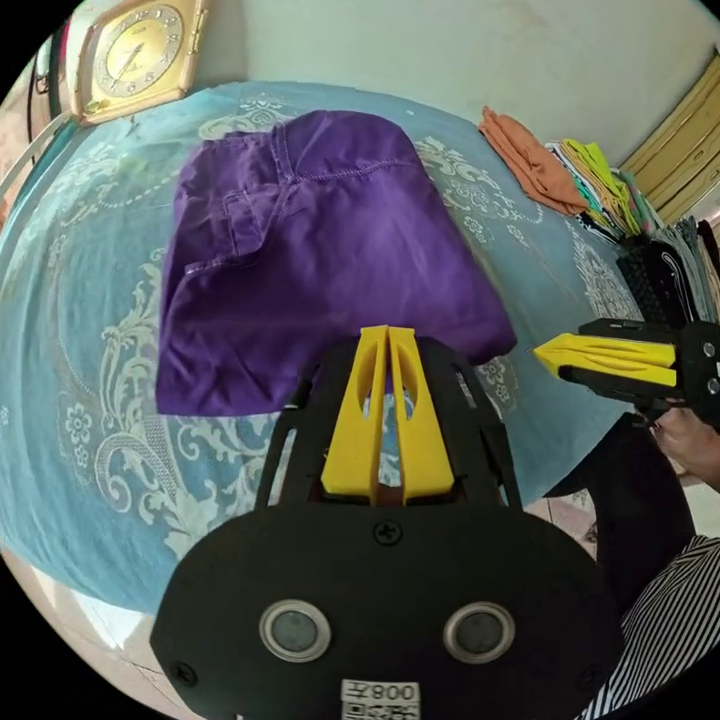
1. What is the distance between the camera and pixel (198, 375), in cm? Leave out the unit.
20.2
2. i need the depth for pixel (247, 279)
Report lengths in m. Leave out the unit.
0.237
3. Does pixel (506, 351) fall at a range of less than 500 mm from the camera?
yes
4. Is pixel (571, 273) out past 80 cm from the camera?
no
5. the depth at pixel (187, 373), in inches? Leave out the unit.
7.8
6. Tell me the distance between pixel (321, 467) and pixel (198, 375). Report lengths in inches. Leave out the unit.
7.4
